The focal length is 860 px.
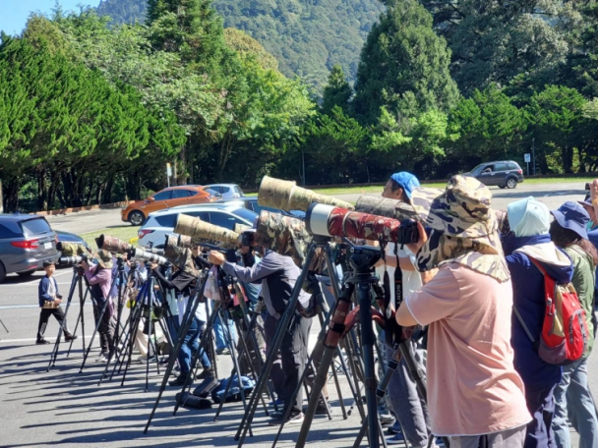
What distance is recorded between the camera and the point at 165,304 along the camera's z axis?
30.5 feet

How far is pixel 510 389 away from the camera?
3792 millimetres

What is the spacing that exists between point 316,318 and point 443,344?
30.7 feet

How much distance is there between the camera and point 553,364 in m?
4.82

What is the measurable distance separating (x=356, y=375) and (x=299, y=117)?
53.0 metres

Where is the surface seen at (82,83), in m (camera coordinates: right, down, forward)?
(-10.45, -6.81, 41.88)

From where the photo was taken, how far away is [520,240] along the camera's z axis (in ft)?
16.7

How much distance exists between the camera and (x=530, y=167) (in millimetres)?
58694

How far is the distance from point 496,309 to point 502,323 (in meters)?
0.09

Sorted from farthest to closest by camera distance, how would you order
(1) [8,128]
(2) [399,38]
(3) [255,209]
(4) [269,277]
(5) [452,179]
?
1. (2) [399,38]
2. (1) [8,128]
3. (3) [255,209]
4. (4) [269,277]
5. (5) [452,179]

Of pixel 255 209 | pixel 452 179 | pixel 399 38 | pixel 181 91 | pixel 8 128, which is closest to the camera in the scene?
pixel 452 179

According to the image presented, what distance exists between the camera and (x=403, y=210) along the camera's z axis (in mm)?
4602

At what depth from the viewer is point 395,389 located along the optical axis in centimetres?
576

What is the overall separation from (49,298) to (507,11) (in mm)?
59565

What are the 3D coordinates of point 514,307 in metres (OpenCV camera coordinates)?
(1.24, 0.48, 4.90)

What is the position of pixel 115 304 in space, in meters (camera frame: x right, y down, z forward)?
(-2.58, 1.13, 12.20)

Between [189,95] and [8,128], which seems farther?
[189,95]

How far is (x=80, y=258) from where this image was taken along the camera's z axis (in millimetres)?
11388

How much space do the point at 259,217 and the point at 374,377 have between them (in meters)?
2.41

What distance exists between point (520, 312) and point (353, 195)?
147 feet

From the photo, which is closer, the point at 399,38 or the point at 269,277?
the point at 269,277

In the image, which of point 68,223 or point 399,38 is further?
point 399,38

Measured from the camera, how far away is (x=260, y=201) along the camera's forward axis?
218 inches
